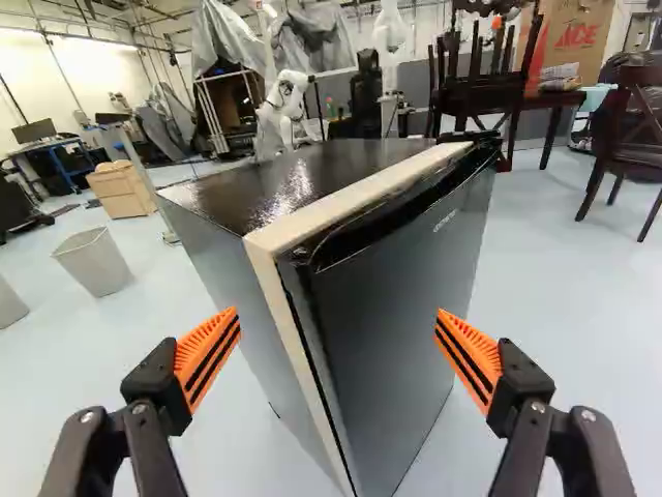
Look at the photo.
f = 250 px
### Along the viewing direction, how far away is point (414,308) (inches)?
14 inches

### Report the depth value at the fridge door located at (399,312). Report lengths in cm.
32 centimetres

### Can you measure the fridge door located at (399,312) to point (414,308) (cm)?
4 centimetres

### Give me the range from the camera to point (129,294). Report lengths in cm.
157 centimetres

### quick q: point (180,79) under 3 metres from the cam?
No

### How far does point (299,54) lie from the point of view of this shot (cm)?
314 centimetres

